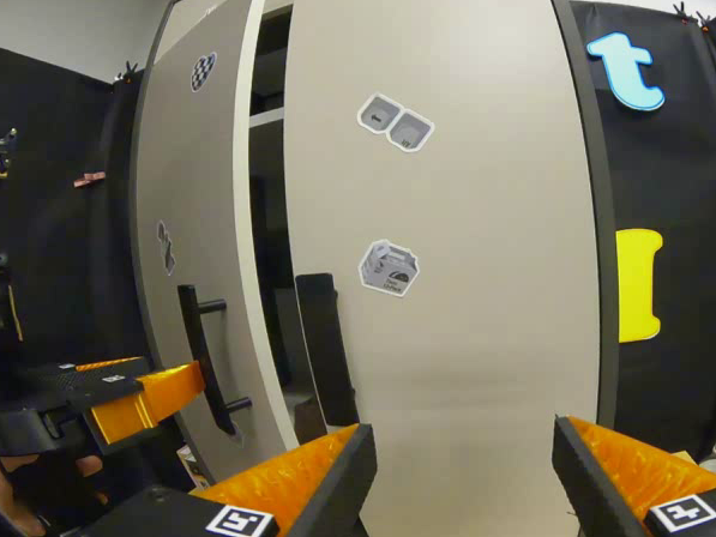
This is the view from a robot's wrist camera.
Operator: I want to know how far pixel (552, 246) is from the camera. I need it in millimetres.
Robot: I'd estimate 277 mm.
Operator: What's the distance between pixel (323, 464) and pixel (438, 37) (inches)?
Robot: Around 14.5 in, point to point.
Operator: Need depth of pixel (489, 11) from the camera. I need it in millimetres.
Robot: Looks like 269 mm.
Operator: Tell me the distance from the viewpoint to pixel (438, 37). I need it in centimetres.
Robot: Looks like 28.8 cm.
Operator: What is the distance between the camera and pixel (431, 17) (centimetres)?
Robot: I'd say 28.8 cm.
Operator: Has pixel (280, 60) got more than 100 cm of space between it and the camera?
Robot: no
